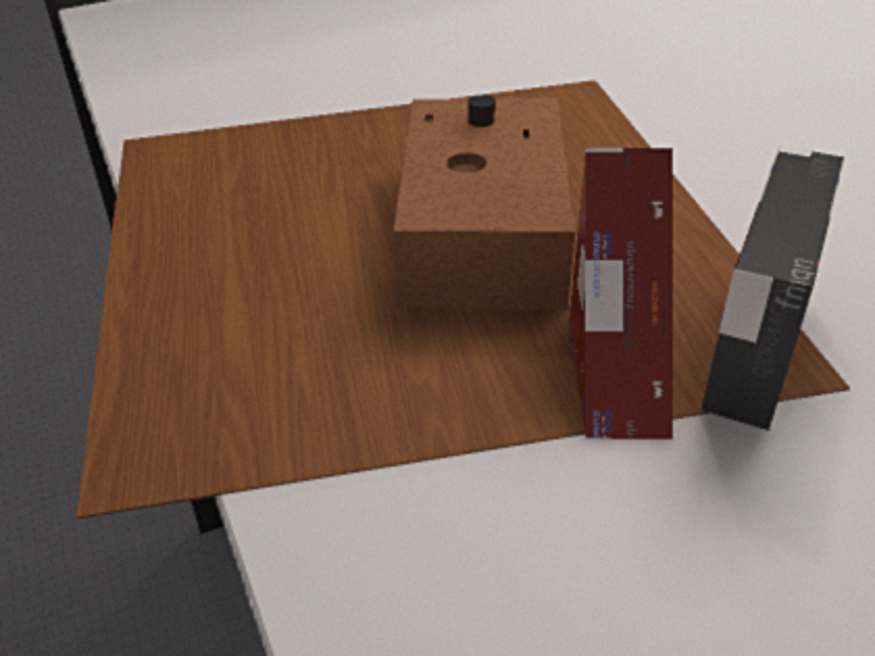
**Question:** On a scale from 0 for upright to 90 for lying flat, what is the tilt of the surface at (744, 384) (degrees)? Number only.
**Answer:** 0

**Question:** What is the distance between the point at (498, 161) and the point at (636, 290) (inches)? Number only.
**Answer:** 5.6

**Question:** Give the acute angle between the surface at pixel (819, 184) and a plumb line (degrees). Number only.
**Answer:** 90

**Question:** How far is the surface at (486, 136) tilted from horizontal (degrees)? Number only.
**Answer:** 2

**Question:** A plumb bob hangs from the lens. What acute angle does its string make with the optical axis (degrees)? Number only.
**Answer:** 49

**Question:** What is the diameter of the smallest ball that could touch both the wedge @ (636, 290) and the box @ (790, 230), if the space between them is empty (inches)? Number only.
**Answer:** 0.7

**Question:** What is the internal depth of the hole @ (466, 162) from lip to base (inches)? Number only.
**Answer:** 0.3

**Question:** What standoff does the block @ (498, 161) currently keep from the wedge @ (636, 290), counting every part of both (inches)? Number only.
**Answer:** 0.4

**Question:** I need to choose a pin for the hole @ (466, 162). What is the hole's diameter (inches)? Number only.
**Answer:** 1.0

